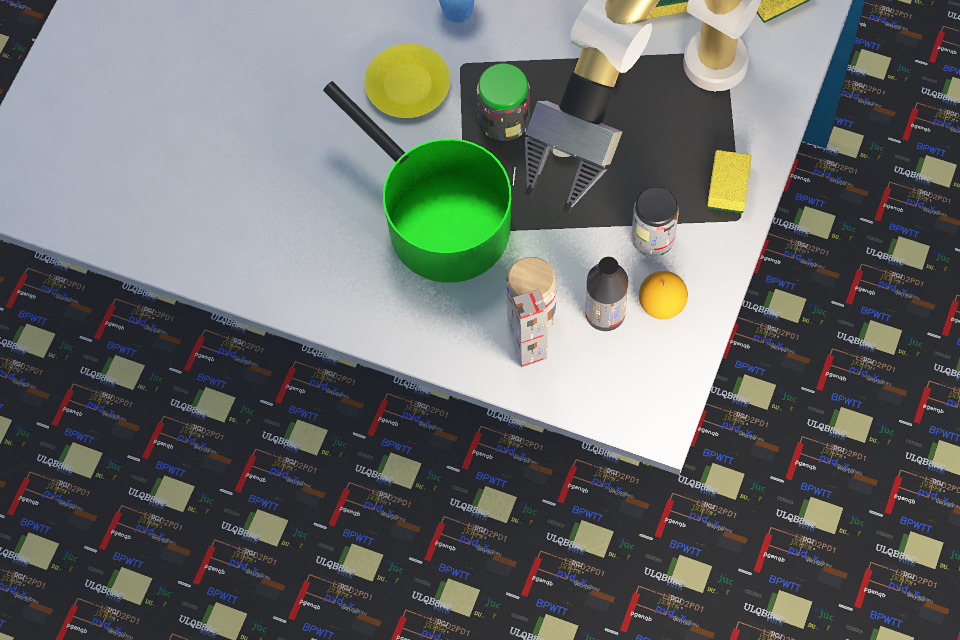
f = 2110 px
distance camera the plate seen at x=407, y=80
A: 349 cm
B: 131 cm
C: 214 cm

A

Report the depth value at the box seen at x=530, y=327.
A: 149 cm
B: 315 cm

B

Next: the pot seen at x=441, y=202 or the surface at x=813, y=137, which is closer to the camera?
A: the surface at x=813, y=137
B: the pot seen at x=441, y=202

B

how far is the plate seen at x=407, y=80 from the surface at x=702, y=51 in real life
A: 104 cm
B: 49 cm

B

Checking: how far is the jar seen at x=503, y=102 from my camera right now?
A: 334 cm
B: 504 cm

A

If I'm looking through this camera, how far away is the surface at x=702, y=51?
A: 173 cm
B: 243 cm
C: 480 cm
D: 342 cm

D

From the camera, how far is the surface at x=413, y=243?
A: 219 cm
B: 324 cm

B

